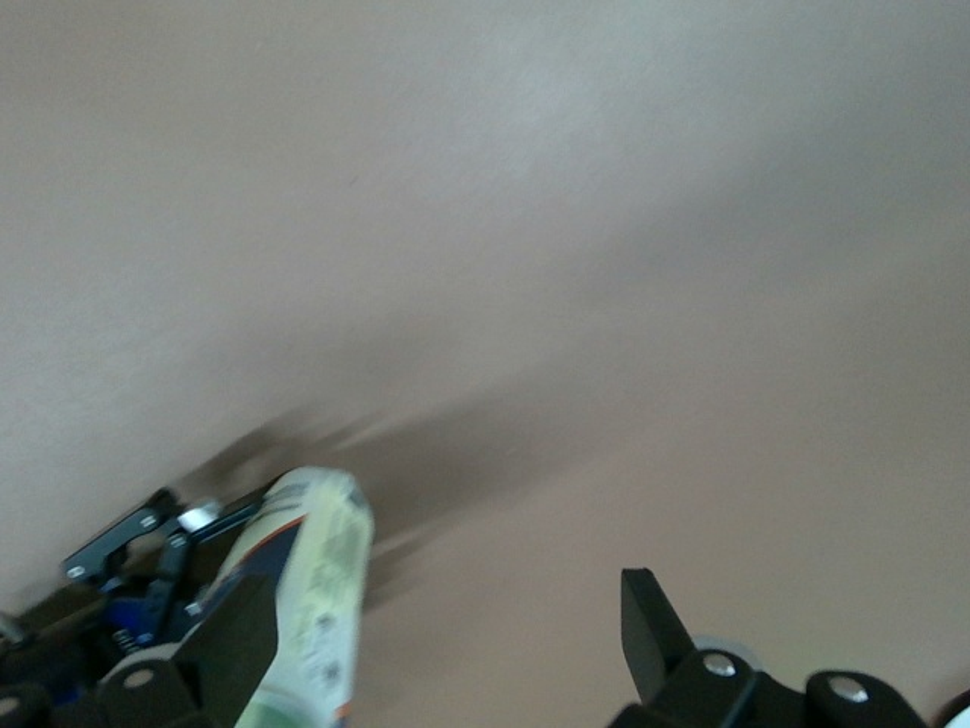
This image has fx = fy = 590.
Side of the tube near (303, 607) with respect to the end effector: left or right? Tell me briefly. Relative to the gripper, the tube near (303, 607) is on the left.
Going 66 mm along the direction the fingers point: short of the tube near (303, 607) still? True or false? True.
